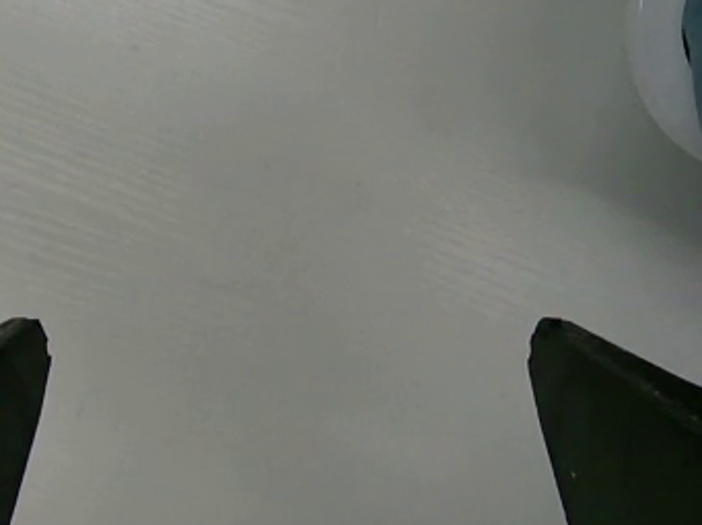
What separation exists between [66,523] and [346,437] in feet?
0.39

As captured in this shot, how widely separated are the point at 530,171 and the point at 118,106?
162 millimetres

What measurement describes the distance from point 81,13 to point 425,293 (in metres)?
0.17

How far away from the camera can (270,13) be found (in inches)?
12.15

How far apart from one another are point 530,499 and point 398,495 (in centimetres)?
5.1

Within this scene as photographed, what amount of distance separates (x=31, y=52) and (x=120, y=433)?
0.15 metres

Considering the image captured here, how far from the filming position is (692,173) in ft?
1.04

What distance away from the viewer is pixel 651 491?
0.338 feet

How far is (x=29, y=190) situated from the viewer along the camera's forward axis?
31.1 centimetres

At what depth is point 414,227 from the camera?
12.42 inches

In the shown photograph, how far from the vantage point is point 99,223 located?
0.31m

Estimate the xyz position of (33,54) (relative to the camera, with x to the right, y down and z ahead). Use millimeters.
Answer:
(-125, -82, 308)

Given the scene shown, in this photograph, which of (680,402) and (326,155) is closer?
(680,402)

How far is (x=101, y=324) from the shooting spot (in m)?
0.32

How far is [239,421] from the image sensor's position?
0.32m

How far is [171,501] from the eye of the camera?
322 millimetres

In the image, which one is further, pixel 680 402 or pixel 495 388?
pixel 495 388

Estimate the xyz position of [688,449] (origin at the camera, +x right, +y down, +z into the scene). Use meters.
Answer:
(0.037, 0.020, 0.093)

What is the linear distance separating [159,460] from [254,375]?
0.168 feet

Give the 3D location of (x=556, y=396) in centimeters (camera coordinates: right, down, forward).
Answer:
(3.4, 2.2, 13.8)
